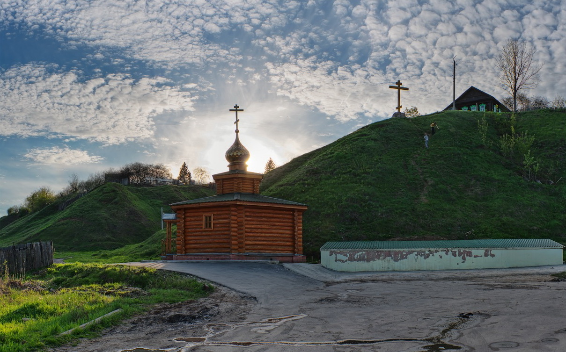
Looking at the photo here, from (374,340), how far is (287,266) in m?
13.6

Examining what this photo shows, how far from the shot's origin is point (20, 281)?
1552cm

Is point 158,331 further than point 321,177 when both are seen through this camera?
No

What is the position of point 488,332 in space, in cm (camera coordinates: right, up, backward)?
(363, -276, -778)

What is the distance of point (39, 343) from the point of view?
7.89 m

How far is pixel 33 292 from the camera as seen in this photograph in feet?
45.3

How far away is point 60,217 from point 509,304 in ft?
197

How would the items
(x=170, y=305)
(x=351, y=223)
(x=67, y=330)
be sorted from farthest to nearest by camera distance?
1. (x=351, y=223)
2. (x=170, y=305)
3. (x=67, y=330)

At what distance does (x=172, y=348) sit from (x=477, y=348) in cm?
512

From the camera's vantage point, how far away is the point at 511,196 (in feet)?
128

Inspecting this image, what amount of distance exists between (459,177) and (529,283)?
29.2m

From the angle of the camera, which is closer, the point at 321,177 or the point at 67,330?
the point at 67,330

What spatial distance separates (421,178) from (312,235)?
15.8 metres

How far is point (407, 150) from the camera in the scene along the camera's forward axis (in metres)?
50.2

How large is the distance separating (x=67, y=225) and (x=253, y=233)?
127ft

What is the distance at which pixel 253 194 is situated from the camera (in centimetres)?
2862

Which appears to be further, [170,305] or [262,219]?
[262,219]

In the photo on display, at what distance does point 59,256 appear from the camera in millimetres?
41562

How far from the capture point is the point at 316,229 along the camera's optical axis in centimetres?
3362

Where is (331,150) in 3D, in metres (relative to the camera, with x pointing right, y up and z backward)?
(5.77, 3.08, -52.91)

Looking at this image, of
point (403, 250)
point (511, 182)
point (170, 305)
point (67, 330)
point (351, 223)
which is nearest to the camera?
point (67, 330)

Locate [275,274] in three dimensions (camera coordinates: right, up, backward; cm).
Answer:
(-30, -425, -1911)

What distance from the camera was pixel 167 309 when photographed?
11.8 meters
